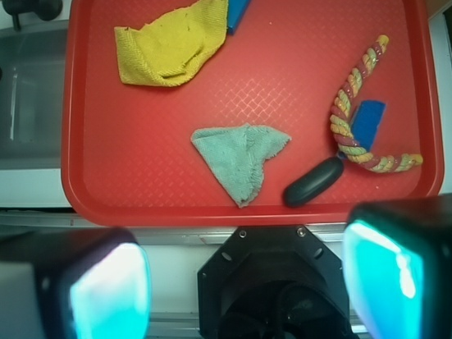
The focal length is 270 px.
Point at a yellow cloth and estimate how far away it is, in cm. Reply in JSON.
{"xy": [166, 50], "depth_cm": 28.8}
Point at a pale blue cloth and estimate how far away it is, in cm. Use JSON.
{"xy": [240, 157], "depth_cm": 27.5}
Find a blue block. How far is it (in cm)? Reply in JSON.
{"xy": [239, 3], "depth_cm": 29.1}
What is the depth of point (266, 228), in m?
0.260
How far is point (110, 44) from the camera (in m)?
0.295
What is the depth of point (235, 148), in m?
0.276
